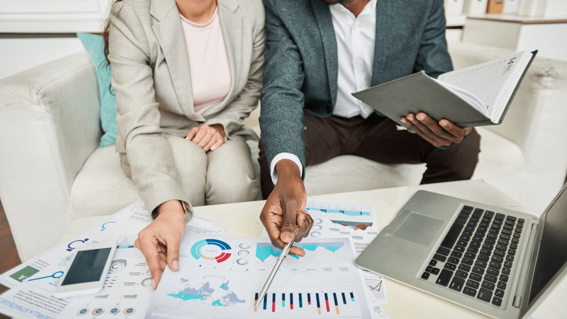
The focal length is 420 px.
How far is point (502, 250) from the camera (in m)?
0.651
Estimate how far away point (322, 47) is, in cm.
104.9
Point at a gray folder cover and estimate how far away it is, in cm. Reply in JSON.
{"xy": [429, 101], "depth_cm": 74.9}
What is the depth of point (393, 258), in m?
0.647
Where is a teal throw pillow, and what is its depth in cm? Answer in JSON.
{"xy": [103, 86], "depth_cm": 128.9}
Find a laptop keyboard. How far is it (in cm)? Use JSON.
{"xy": [478, 254], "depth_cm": 64.5}
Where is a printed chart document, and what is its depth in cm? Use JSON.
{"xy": [247, 274], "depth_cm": 61.3}
